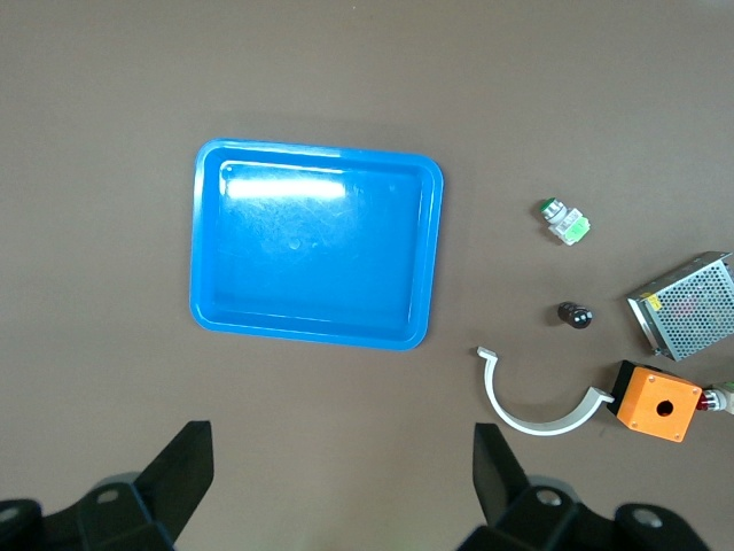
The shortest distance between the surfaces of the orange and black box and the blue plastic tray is 10.7 inches.
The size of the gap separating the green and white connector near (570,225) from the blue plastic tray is 5.1 inches.
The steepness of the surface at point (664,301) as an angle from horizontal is 5°.
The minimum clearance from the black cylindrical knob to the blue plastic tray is 7.0 inches.
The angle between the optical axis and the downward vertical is 8°.
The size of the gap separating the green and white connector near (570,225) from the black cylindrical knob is 3.1 inches.
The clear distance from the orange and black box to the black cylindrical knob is 3.8 inches.
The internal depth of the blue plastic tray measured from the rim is 1.1 inches.
